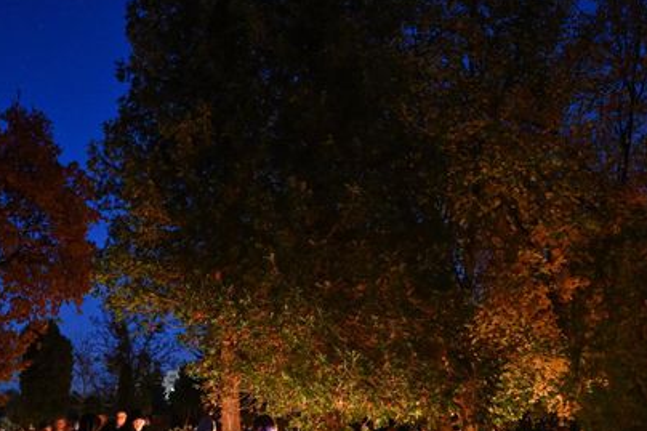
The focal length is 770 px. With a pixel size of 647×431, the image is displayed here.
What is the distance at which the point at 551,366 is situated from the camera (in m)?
12.7

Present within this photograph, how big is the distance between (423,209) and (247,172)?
121 inches

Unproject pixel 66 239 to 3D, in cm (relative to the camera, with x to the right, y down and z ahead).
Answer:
(-857, 79, 2539)

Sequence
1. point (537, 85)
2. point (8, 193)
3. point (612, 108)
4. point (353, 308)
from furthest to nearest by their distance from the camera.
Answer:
point (8, 193)
point (612, 108)
point (537, 85)
point (353, 308)

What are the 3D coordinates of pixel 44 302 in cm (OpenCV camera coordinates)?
(-916, 282, 2480)

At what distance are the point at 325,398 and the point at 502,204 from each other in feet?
20.0

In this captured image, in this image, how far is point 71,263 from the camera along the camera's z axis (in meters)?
25.5

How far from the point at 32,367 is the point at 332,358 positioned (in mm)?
33778

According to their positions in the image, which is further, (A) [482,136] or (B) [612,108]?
(B) [612,108]

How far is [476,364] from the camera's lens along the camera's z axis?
11498 millimetres

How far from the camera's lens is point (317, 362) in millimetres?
10366

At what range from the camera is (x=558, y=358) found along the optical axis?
12.9 m

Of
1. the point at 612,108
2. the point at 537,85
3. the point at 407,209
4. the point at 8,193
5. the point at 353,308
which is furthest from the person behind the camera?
the point at 8,193

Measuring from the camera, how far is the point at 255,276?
36.8 ft

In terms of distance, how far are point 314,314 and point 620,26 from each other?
1202 cm

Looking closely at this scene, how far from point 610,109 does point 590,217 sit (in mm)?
5622

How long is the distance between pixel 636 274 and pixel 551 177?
2.57 meters

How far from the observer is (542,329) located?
14.3 metres

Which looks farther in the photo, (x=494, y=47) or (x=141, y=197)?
(x=494, y=47)

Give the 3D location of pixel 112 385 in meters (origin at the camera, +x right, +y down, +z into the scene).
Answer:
(-11.29, 9.09, 40.48)

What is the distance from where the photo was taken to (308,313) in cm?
1047

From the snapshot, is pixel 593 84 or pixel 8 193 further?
pixel 8 193

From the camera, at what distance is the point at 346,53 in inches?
485
